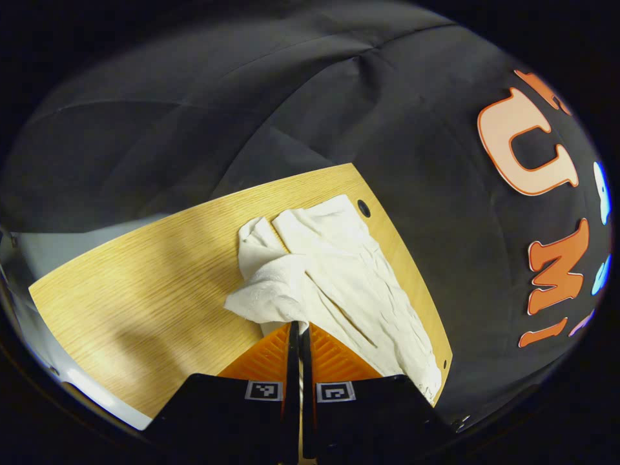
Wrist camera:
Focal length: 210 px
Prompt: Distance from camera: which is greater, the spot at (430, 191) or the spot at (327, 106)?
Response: spot at (430, 191)

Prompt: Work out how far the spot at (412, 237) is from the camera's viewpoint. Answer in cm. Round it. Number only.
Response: 66

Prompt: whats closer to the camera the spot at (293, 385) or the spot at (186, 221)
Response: spot at (293, 385)

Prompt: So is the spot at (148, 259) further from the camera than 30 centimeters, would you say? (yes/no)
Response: No

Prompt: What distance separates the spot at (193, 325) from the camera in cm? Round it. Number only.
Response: 15

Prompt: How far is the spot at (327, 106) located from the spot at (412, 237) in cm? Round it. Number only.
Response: 55

